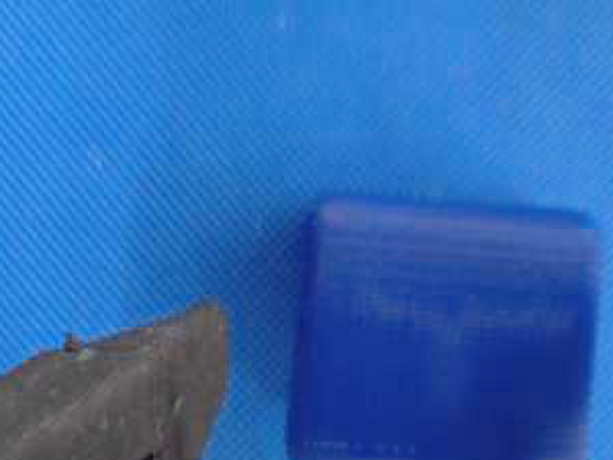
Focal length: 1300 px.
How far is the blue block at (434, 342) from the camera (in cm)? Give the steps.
Actual size ≈ 4.0 cm
Endpoints: (294, 334), (592, 352)
Size in pixels = √((592 − 294)² + (352 − 334)²) = 299 px
Distance from the camera = focal length × actual size ÷ size in pixels = 1300 × 4.0 ÷ 299 = 17.4 cm
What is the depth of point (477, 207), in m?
0.178
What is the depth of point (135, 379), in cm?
13.2
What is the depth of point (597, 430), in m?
0.218
